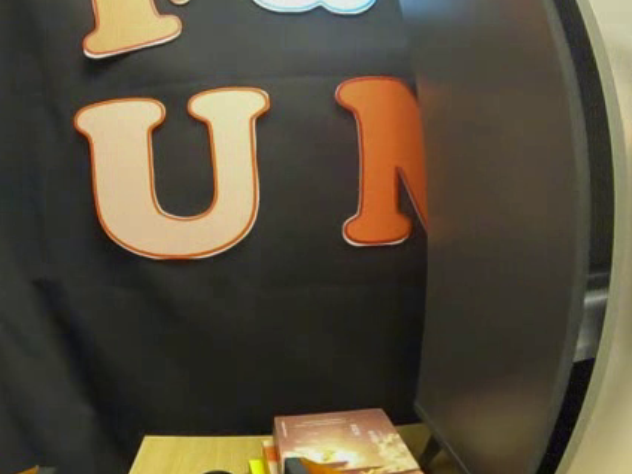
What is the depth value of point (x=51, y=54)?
That's 74.0 centimeters.
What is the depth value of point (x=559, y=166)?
That's 37.0 centimeters.
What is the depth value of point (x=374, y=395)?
That's 89.2 centimeters.
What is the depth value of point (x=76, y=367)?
That's 82.7 centimeters.
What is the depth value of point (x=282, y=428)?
That's 65.9 centimeters.
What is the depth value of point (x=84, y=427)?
That's 82.1 centimeters.
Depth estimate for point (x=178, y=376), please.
It's about 84.6 centimeters away.
